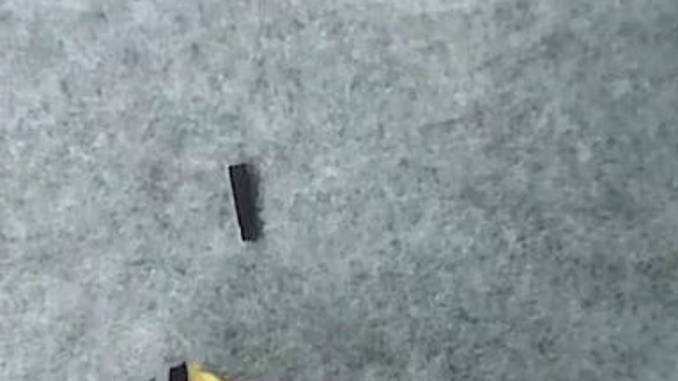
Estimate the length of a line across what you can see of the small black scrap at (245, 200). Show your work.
Actual size ≈ 1.3 cm
Edges: (240, 163), (252, 240)
Apparent size = sqrt((252 - 240)^2 + (240 - 163)^2) = 78 px
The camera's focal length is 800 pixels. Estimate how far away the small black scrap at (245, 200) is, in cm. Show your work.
Depth = focal length * actual size / apparent size = 800 * 1.3 / 78 = 13.3 cm
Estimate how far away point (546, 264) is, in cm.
13.2
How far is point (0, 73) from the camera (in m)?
0.144
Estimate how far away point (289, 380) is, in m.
0.135
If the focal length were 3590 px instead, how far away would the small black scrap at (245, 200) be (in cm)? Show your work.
Depth = focal length * actual size / apparent size = 3590 * 1.3 / 78 = 59.8 cm
